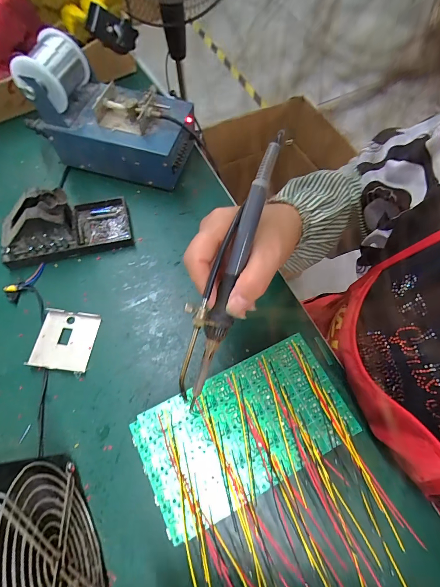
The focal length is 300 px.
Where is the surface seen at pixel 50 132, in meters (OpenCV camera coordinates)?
(-0.243, -0.230, 0.429)

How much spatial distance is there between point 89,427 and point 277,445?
196mm

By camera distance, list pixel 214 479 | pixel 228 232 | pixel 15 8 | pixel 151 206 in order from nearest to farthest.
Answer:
pixel 228 232, pixel 214 479, pixel 151 206, pixel 15 8

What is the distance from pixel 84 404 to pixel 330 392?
258 millimetres

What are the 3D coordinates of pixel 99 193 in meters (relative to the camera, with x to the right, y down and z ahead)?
(-0.189, -0.157, 0.472)

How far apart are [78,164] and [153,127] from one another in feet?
0.470

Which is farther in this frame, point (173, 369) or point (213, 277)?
point (173, 369)

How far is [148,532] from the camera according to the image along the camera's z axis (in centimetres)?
28.6

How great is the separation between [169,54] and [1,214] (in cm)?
100.2

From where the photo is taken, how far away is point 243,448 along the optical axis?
0.867ft

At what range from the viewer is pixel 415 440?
24.4 centimetres

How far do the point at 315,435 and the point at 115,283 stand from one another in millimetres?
291

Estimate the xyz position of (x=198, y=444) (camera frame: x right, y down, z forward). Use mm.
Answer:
(-19, 134, 265)

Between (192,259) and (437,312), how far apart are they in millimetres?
194

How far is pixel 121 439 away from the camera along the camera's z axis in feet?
1.030

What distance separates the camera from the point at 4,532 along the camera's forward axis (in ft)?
0.586

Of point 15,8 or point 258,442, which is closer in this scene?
point 258,442

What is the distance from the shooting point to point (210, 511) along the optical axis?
245 millimetres

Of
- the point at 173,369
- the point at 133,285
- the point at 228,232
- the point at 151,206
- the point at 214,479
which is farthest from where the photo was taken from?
the point at 151,206

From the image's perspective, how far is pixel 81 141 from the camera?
42.4 centimetres

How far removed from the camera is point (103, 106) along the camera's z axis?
0.420m

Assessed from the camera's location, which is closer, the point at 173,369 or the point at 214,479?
the point at 214,479

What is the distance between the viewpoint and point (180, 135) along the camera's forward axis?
1.392 feet
